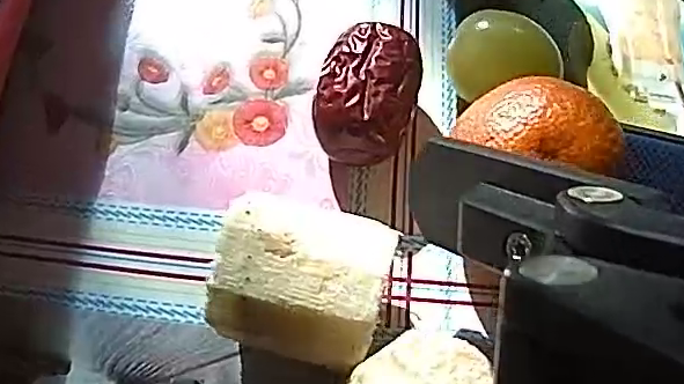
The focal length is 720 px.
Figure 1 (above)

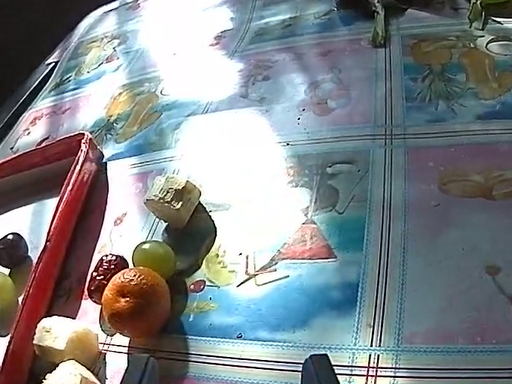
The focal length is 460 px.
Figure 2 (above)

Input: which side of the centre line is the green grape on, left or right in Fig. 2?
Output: left
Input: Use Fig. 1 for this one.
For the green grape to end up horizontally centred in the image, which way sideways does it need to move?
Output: left
